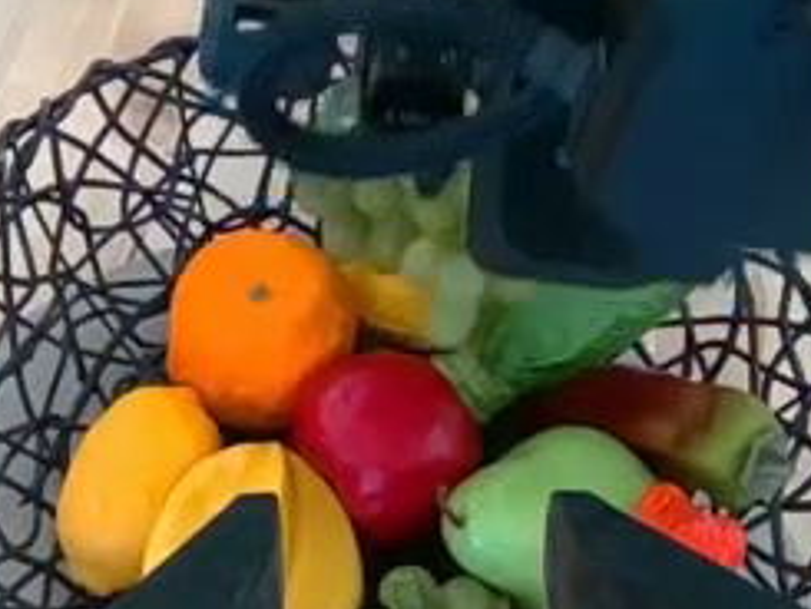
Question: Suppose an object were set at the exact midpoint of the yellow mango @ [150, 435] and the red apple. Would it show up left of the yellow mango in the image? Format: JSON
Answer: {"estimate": "no"}

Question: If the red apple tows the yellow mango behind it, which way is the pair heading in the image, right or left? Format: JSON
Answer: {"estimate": "right"}

